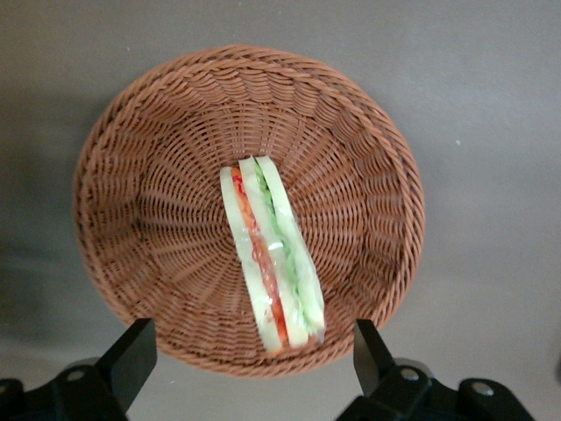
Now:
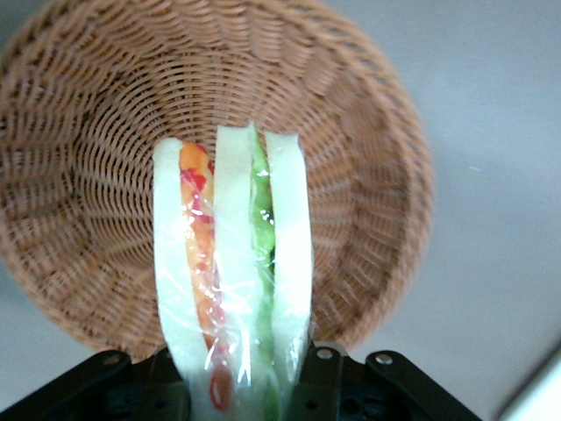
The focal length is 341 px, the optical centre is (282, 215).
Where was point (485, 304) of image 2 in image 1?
[508, 260]
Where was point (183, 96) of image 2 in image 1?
[208, 144]
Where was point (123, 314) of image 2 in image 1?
[196, 327]
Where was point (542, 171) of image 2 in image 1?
[519, 130]
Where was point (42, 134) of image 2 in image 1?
[115, 197]
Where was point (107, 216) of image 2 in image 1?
[169, 250]
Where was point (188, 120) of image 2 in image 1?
[215, 161]
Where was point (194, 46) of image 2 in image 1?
[208, 106]
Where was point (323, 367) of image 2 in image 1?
on the gripper
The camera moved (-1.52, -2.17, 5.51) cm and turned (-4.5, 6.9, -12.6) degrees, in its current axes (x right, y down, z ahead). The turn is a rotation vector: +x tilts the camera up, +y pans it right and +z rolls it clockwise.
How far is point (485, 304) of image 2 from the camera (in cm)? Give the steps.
Match in image 1: (508, 260)
Lens distortion: small
Without the rotation = (508, 260) rotated by (4.5, -6.9, 12.6) degrees = (440, 271)
Parallax in x = 440 - 485 = -45 px
Pixels from centre = 440 - 282 = 158 px
Depth = (focal length * move right - pixels from centre * move ahead) / parallax = (341 * (-1.52) - 158 * 5.51) / (-45) = (-518.32 - 870.58) / (-45) = -1388.9 / (-45) = 30.9 cm
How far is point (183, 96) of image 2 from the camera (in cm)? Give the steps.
Match in image 1: (208, 144)
Lens distortion: small
Without the rotation = (208, 144) rotated by (4.5, -6.9, 12.6) degrees = (183, 93)
Parallax in y = 93 - 96 = -3 px, too small to triangulate
Depth: about 23.3 cm
